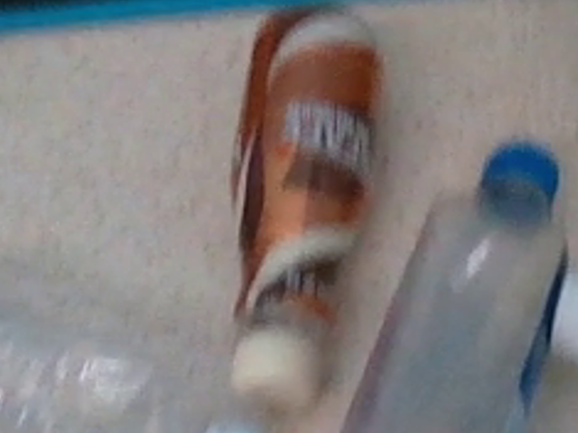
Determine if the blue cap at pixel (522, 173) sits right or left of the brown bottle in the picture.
right
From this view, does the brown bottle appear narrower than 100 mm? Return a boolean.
true
